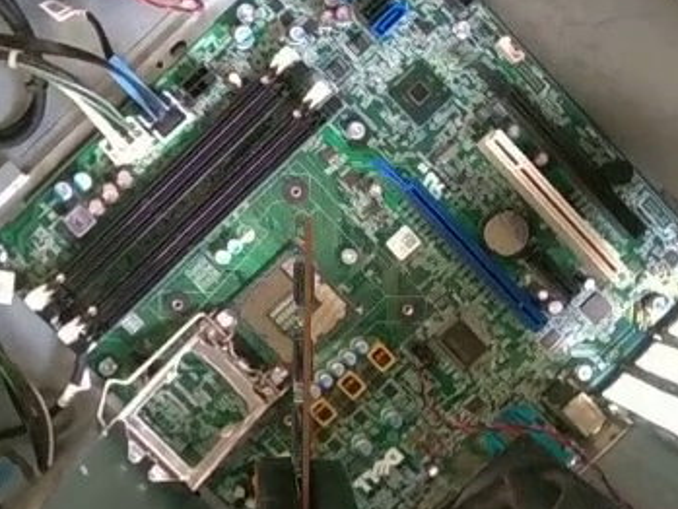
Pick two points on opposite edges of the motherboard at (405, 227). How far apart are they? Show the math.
True size ~ 25.2 cm
Opposite edges: (152, 474), (555, 83)
Size in the image = sqrt((555 - 152)**2 + (474 - 83)**2) = 562 px
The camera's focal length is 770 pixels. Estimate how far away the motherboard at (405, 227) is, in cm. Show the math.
Distance = focal length * true size / size in the image = 770 * 25.2 / 562 = 34.5 cm
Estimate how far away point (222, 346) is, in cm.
34.8
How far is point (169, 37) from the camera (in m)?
0.353
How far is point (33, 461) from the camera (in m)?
0.364
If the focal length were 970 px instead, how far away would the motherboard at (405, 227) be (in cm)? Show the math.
Distance = focal length * true size / size in the image = 970 * 25.2 / 562 = 43.5 cm
